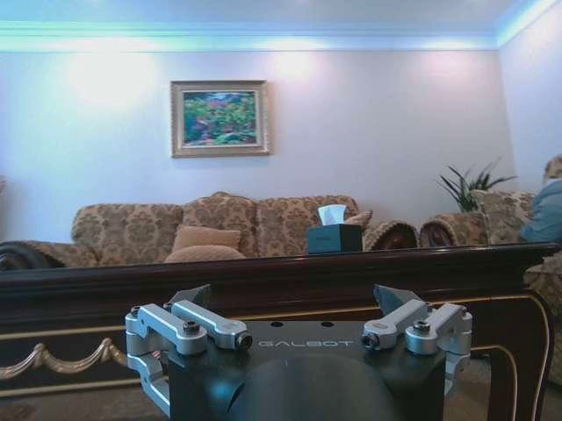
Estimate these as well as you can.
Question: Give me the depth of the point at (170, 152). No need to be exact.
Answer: 276cm.

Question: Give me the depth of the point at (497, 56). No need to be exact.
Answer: 316cm.

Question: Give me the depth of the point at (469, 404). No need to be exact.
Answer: 97cm.

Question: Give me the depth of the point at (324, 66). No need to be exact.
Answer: 299cm.

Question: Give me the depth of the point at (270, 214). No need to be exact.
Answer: 245cm.

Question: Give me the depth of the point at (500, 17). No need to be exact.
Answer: 300cm.

